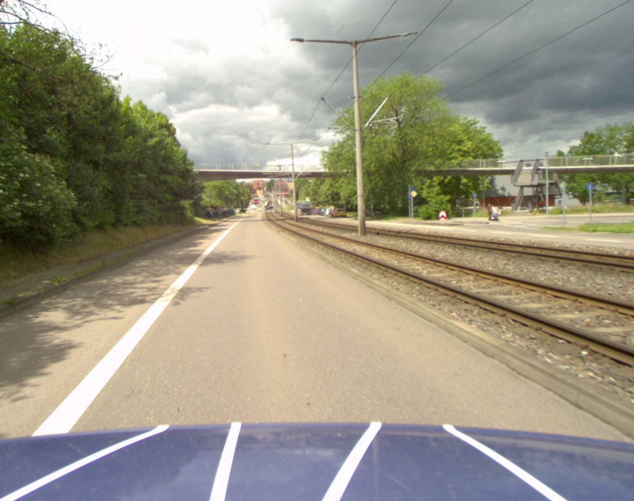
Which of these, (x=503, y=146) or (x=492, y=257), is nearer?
(x=492, y=257)

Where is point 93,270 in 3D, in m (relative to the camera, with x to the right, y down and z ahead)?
(-6.03, 0.58, 10.22)

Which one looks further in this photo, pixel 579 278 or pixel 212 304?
pixel 579 278

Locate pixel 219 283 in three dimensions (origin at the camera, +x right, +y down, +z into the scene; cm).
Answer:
(-237, 77, 964)

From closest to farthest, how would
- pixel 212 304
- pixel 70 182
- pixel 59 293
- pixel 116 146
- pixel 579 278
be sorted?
1. pixel 212 304
2. pixel 59 293
3. pixel 579 278
4. pixel 70 182
5. pixel 116 146

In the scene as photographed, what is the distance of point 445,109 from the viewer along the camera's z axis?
159ft

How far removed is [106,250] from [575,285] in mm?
14745

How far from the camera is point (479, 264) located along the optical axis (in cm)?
1190

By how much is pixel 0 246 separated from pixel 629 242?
21.3 metres

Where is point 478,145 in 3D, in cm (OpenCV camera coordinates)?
(2764, -1894, 7949)

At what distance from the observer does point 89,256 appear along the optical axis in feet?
44.2

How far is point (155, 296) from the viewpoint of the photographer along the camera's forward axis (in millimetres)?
8109

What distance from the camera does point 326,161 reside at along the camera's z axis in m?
52.1

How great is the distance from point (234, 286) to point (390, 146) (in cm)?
4282

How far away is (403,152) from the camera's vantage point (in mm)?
57384

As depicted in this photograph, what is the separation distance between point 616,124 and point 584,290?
7974cm

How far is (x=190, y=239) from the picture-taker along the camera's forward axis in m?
25.4

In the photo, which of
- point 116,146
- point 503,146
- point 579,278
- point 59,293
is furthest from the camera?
point 503,146

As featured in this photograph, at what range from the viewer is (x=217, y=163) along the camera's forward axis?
195 ft

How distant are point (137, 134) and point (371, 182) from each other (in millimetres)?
33217

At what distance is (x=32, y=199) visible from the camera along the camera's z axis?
9.02 meters

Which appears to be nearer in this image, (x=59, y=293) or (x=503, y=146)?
(x=59, y=293)

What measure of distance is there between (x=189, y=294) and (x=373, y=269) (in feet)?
17.7
